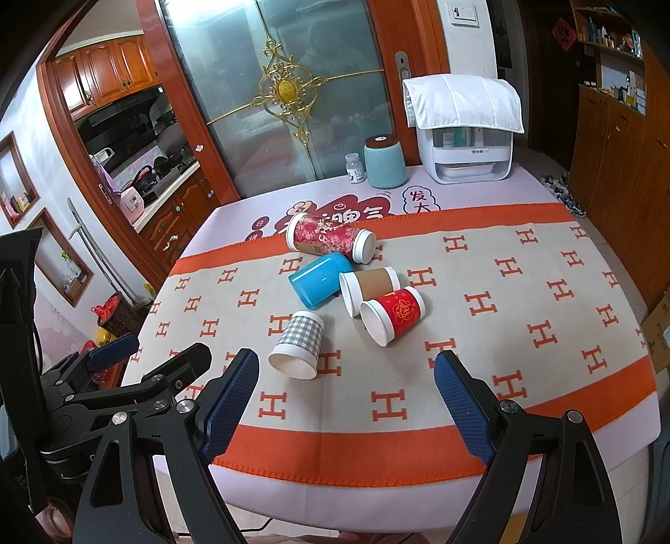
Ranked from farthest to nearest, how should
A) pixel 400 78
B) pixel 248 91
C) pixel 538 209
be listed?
pixel 248 91
pixel 400 78
pixel 538 209

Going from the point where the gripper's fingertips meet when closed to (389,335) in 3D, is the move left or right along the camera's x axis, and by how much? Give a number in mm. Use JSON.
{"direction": "right", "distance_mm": 58}

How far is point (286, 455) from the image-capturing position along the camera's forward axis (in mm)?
300

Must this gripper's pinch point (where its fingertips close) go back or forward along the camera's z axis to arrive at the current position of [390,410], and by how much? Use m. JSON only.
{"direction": "forward", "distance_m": 0.189}

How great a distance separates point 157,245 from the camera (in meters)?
1.307

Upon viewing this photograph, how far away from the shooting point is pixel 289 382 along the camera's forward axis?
377mm

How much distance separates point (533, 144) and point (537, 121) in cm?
34.4

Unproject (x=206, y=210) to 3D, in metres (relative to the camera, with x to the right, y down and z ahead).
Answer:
(-1.154, -0.634, 1.835)

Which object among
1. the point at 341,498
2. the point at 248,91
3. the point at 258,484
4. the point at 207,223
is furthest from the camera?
the point at 207,223

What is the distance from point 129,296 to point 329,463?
68.86 inches

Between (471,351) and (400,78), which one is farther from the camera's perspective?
(400,78)

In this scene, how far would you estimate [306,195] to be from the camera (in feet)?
2.516

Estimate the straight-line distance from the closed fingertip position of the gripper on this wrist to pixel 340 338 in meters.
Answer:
0.286

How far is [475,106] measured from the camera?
0.443 m

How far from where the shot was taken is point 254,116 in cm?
67.8

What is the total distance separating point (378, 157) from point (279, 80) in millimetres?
414

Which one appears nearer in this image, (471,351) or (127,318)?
(471,351)

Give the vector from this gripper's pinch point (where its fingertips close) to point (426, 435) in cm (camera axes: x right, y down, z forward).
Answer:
(10.3, 15.6, 15.4)

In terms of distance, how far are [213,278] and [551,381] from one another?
2.423ft

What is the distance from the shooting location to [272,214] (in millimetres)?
738

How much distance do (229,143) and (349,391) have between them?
87.9 cm

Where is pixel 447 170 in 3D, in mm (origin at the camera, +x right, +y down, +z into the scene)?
(276, -318, 609)

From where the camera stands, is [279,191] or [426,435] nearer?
[426,435]

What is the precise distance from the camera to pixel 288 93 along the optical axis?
24.12 inches

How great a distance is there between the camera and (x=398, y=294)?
0.370 metres

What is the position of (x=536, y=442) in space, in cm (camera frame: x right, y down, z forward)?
(6.8, 5.6, 6.0)

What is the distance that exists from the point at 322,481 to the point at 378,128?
911 millimetres
